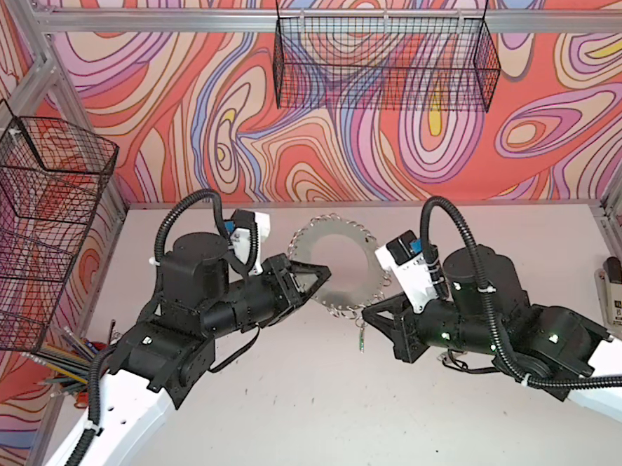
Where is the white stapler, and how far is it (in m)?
(613, 293), 1.038 m
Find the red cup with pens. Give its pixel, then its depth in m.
(76, 361), 0.852 m
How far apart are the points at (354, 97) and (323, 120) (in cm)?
8.6
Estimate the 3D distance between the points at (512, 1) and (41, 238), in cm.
96.7
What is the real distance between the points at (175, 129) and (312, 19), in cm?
40.1
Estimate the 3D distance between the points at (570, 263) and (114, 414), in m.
0.962
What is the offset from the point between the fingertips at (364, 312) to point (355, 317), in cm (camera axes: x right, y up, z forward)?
-1.2, -0.7, 0.1
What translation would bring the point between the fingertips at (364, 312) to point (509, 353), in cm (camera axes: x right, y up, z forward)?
14.1, -2.1, -18.0
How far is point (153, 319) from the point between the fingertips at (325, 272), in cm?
23.4
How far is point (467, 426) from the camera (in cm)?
89.3
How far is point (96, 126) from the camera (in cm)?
110.5
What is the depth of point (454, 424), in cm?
90.0
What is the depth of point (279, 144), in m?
1.158
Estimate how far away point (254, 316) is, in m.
0.609
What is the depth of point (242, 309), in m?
0.594
